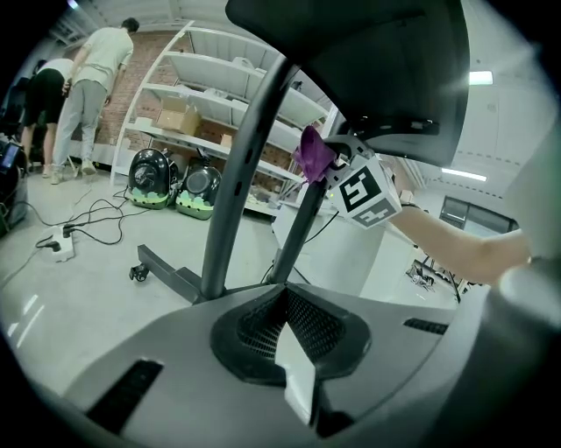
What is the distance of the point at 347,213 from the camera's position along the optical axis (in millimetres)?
165

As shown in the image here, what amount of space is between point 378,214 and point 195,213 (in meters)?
1.054

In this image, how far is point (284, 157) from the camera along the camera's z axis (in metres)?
1.888

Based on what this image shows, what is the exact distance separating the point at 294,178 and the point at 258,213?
0.747 meters

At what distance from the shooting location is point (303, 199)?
0.329 meters

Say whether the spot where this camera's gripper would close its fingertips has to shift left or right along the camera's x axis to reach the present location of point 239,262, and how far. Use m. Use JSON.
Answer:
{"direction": "left", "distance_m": 0.222}

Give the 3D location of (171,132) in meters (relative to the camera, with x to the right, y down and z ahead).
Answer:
(-0.936, -0.741, 0.793)

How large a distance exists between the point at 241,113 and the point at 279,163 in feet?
3.058

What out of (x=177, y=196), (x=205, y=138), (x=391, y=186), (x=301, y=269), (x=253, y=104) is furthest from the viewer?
(x=205, y=138)

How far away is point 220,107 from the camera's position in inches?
38.76

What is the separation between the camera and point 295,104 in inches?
48.28

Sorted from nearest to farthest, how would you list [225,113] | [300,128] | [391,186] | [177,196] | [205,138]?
[391,186], [177,196], [225,113], [205,138], [300,128]

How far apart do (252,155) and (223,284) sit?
251mm

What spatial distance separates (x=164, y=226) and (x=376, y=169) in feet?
3.151

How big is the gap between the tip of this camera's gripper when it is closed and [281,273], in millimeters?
270

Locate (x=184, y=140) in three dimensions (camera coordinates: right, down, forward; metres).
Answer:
(-0.852, -0.696, 0.892)

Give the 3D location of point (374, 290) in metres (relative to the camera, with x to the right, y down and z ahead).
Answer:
(0.371, 0.287, 0.431)

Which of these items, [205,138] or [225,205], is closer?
[225,205]

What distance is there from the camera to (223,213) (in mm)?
195

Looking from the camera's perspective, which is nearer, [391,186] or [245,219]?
[391,186]

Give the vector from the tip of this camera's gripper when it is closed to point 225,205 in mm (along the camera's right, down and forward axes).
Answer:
(-94, -76, 82)

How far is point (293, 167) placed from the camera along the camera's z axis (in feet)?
6.309

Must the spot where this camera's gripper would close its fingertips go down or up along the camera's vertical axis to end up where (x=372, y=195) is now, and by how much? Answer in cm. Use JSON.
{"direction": "up", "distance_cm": 8.3}

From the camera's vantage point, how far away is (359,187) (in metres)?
0.156

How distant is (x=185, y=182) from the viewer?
2.716 ft

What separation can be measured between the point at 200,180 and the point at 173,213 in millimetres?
328

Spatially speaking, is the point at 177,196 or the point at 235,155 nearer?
the point at 235,155
